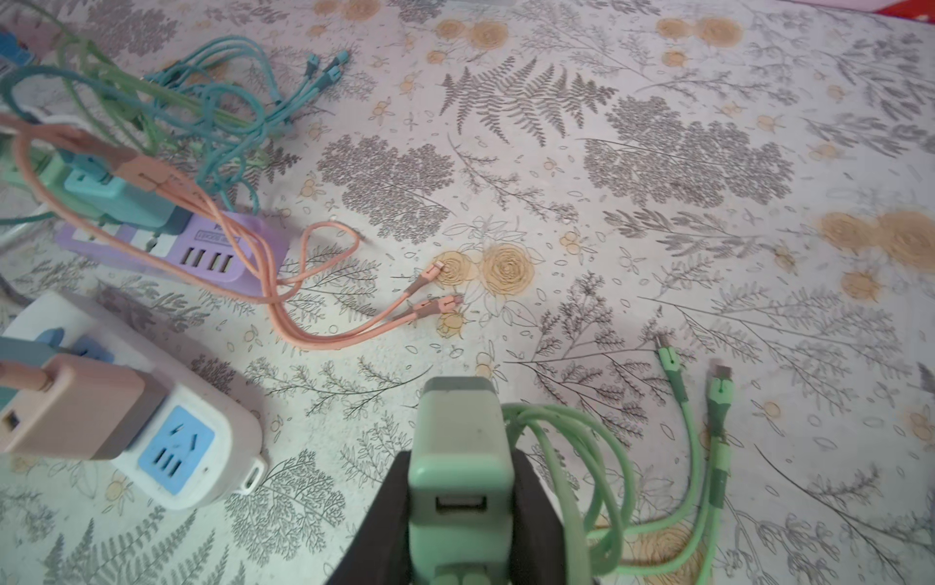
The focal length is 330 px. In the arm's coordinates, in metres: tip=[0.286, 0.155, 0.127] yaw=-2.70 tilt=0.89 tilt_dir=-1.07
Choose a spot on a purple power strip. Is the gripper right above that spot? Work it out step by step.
Purple power strip: at (199, 250)
Going straight down, the gripper lands at: (458, 472)
Offset right in the image ≈ -0.187 m
Offset up in the image ≈ 0.122 m
Image right, in the arm's axes = (cos(yaw), sin(yaw)) = (cos(-2.70), sin(-2.70)) = (-0.904, -0.427)
Image up, in the arm's axes = (-sin(yaw), cos(yaw)) = (0.427, -0.904)
Move = offset right × image right + offset up × image up = -0.187 × (-0.904, -0.427) + 0.122 × (0.427, -0.904) = (0.221, -0.030) m
Target = tip + move = (0.286, 0.155) + (0.221, -0.030) = (0.507, 0.125) m
Distance to move = √(0.221² + (-0.030)²) = 0.223 m
Lined up (within 0.02 m)? 0.223 ≥ 0.02, so no
